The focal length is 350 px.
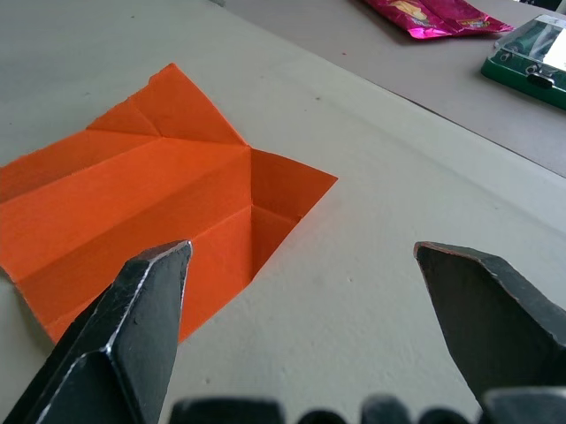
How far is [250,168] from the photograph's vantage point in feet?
0.681

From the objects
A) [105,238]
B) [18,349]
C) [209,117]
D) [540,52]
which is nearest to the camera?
[18,349]

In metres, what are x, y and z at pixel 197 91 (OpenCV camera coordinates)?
(-0.054, -0.076, 0.219)

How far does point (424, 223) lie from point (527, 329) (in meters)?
0.133

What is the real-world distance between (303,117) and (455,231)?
129 mm

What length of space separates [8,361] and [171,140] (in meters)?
0.135

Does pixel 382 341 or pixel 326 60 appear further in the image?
pixel 326 60

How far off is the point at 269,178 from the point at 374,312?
94mm

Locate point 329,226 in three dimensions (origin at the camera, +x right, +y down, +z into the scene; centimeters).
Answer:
(2.5, 0.9, 18.5)

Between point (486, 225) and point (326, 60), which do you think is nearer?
point (486, 225)

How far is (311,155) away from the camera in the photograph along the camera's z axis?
0.731 ft

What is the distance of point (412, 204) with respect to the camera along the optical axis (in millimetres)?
198

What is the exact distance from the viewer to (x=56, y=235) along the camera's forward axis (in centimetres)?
16.7

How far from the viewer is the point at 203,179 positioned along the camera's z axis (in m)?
0.198

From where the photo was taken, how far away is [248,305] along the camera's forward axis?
0.153 metres

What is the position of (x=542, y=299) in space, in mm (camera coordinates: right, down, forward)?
(50, 17, 65)

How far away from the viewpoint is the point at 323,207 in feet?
0.634

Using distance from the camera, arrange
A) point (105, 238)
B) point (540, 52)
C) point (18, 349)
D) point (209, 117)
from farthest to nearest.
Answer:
point (540, 52) → point (209, 117) → point (105, 238) → point (18, 349)

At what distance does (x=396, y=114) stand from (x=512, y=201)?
0.102 meters

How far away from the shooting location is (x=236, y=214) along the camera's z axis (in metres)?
0.191

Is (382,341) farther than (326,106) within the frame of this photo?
No

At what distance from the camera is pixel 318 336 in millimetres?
144

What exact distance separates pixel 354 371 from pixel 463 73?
0.299 m
